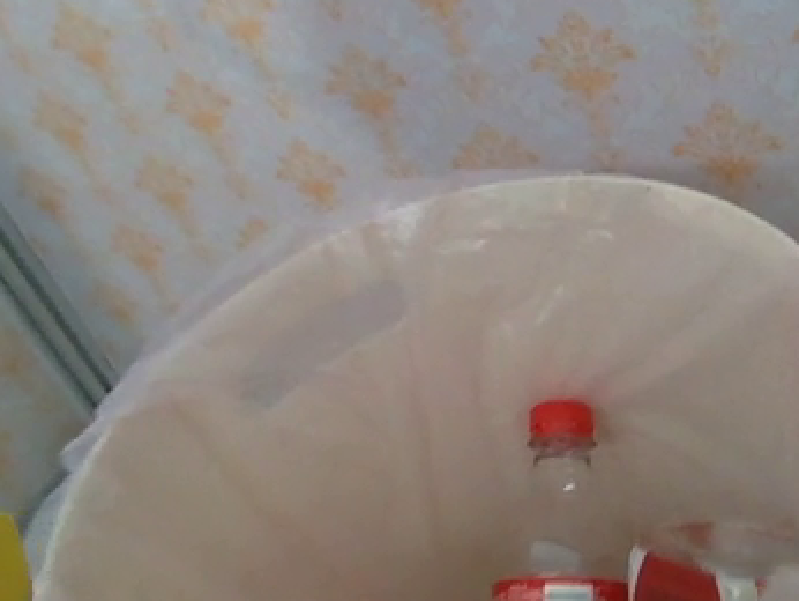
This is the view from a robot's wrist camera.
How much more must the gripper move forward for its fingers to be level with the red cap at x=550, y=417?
Still 26.9 cm.
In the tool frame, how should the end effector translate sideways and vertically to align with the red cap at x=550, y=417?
Move 3.7 cm to the right and 19.8 cm down.
